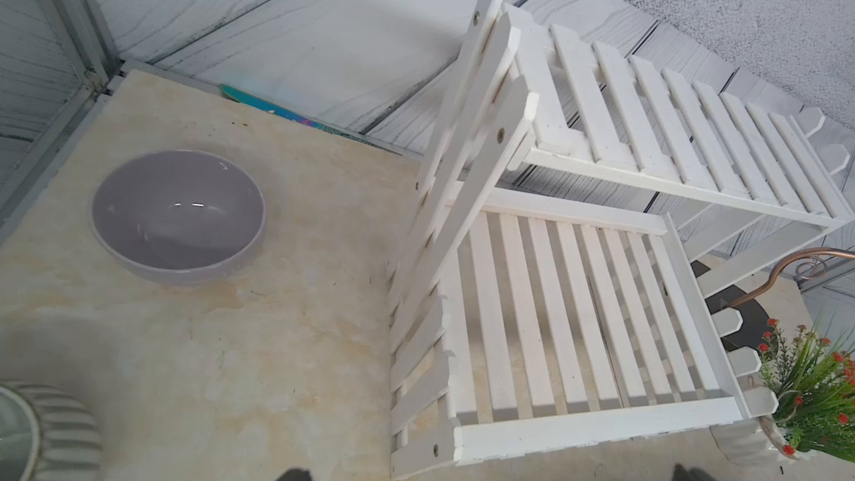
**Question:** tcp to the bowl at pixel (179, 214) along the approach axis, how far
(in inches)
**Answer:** 10 inches.

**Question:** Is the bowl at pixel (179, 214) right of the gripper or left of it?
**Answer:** Left.

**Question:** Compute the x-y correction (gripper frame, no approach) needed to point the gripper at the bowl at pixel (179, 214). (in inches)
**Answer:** Left 11 inches and down 1 inch.

